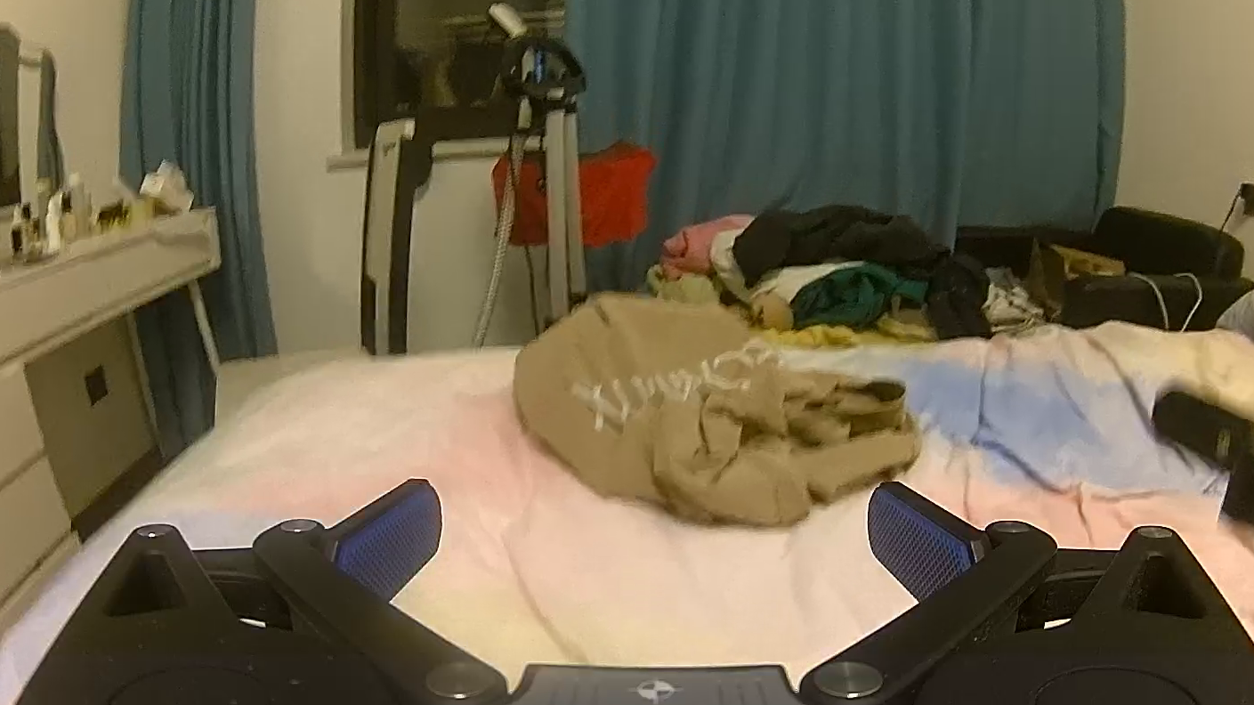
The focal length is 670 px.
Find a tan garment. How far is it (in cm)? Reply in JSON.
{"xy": [657, 400], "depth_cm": 55.8}
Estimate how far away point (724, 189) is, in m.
1.79
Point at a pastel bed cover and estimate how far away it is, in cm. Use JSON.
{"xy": [543, 569], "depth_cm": 39.3}
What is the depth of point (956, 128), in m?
1.75
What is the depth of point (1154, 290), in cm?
112.9
